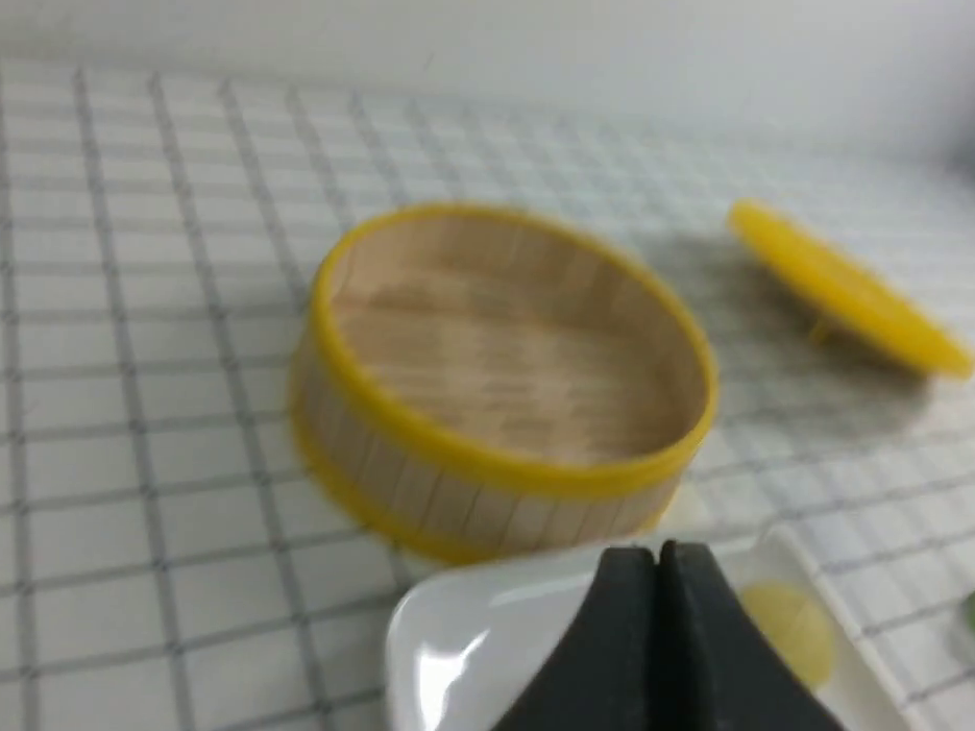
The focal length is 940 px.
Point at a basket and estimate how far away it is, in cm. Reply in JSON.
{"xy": [506, 369], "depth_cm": 52.9}
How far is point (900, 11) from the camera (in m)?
1.05
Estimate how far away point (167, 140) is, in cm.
64.7
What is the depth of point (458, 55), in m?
0.84
